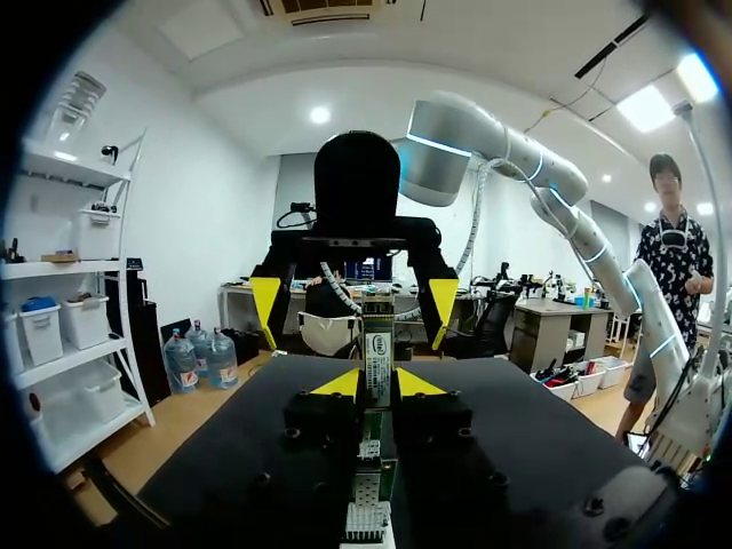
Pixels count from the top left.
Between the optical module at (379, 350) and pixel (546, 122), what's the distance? 103.8 in
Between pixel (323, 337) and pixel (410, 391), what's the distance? 66.3 in
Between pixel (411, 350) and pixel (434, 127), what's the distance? 88.8 in
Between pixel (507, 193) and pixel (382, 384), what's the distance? 141.6 in
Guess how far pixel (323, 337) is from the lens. 66.4 in
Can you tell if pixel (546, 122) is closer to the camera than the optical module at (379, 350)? No
